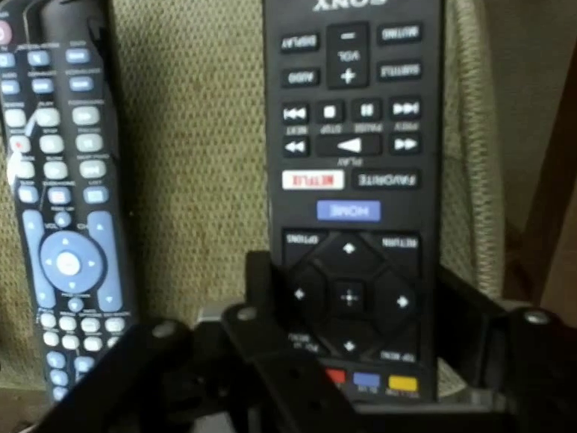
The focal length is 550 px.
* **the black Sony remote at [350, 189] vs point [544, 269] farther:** Point [544, 269].
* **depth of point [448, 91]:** 8.0 inches.
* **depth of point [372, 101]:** 5.3 inches.
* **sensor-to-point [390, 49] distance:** 5.1 inches.
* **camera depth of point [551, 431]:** 3.3 inches.
